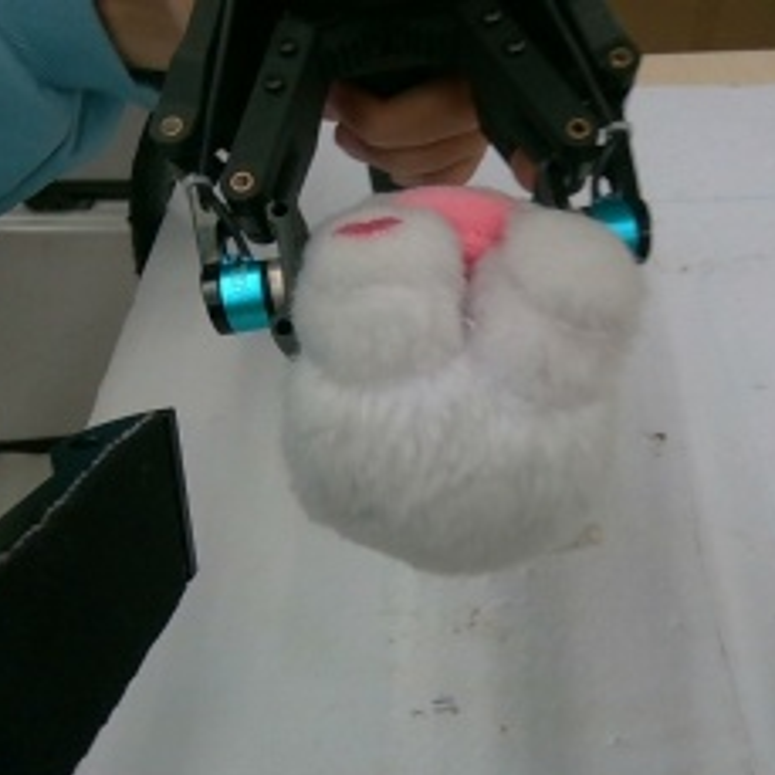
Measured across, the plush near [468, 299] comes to 4.0 centimeters.
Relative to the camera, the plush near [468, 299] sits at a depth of 9.1 centimeters.
